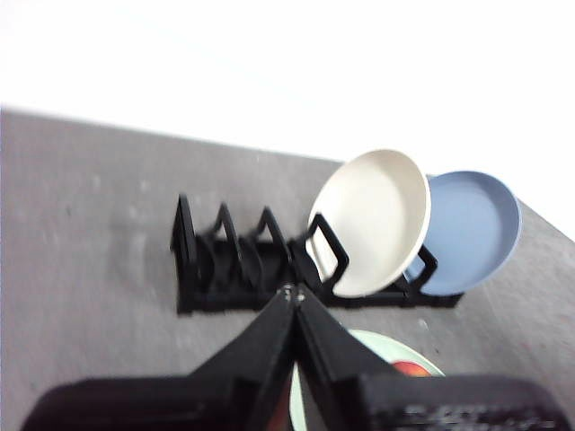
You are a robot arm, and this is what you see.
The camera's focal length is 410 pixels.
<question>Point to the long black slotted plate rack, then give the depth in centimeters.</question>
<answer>column 225, row 270, 50.4 cm</answer>
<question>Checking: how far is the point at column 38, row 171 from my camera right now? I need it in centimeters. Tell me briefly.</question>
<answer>The depth is 58.2 cm.</answer>
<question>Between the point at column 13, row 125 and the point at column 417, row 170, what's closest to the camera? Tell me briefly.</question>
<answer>the point at column 417, row 170</answer>
